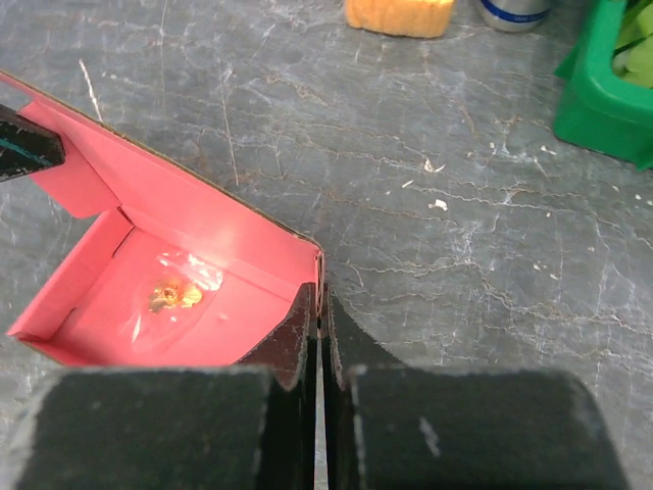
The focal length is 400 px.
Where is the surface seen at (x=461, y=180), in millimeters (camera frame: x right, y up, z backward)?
(82, 39, -240)

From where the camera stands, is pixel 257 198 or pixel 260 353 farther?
pixel 257 198

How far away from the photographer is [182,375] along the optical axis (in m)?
0.034

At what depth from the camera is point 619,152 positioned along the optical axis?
23.1 centimetres

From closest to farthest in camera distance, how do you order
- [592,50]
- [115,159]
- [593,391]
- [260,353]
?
[260,353]
[115,159]
[592,50]
[593,391]

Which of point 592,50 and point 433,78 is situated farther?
point 433,78

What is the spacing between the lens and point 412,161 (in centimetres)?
24.3

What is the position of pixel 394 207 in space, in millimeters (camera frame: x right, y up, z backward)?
(41, 22, -236)

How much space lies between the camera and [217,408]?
0.105 ft

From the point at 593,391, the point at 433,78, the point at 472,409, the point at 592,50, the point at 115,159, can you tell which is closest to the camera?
the point at 472,409

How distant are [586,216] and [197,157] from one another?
236mm

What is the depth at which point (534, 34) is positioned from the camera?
0.862ft

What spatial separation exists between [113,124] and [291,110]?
115mm

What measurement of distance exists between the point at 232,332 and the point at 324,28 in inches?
8.13

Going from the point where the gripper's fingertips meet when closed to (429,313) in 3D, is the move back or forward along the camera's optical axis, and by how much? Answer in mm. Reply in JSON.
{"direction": "forward", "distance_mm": 72}

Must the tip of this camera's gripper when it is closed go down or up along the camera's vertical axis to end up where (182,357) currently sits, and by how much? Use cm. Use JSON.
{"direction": "down", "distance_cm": 4.1}

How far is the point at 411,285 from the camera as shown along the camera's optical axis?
0.225 metres

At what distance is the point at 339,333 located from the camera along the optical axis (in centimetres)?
9.8

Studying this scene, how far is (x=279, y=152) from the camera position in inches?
9.71

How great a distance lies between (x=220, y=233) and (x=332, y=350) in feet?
0.356

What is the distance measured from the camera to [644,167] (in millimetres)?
220

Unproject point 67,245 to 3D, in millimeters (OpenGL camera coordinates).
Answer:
(-153, 0, -236)

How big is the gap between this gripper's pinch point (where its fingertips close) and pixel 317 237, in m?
0.087

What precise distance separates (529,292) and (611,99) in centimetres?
10.4

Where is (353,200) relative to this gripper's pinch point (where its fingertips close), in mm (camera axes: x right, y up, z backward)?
(19, 45, -89)

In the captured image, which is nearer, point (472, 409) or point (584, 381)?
point (472, 409)

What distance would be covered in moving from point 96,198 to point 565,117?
0.258 m
